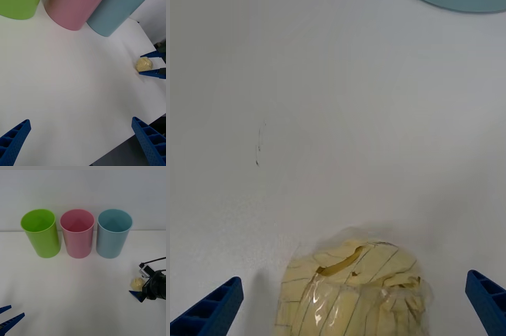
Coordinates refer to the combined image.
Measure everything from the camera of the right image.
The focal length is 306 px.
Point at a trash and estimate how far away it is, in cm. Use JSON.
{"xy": [352, 326], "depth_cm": 9.5}
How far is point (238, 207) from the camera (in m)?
0.161
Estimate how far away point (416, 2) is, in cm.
19.4
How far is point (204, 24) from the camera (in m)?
0.183
